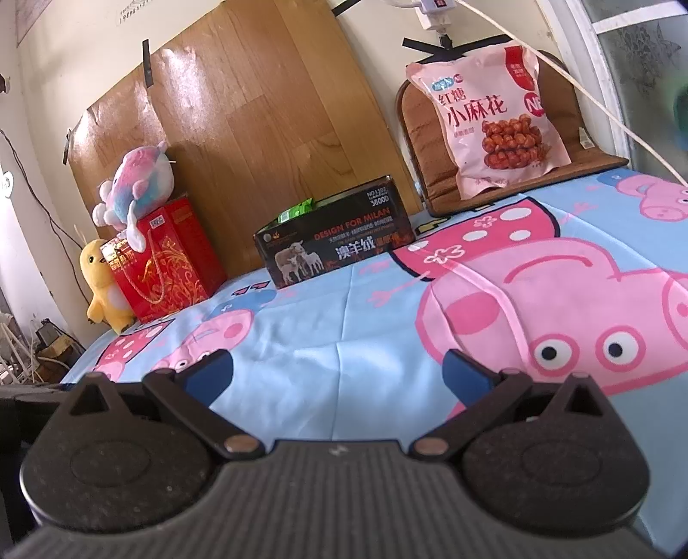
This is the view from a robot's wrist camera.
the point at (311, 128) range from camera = 0.510 m
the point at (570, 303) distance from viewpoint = 0.168 m
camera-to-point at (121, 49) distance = 0.461 m
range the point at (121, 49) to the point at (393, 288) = 0.778 m
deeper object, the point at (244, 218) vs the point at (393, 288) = the point at (244, 218)
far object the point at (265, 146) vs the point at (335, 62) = the point at (265, 146)
